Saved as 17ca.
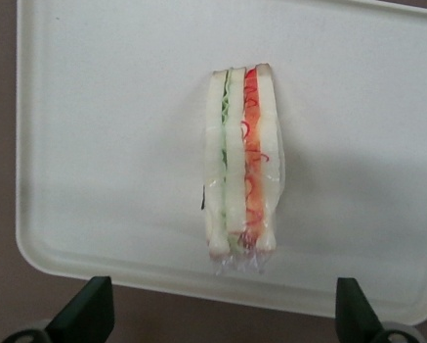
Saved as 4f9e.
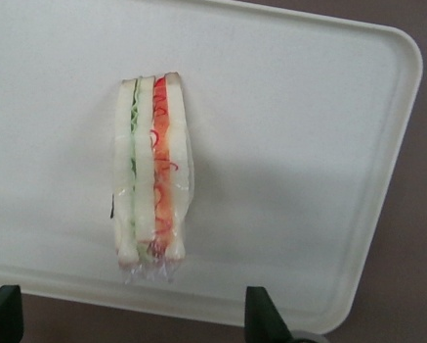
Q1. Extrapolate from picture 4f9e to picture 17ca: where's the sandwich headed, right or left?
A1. right

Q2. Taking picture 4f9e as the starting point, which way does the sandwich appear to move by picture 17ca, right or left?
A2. right

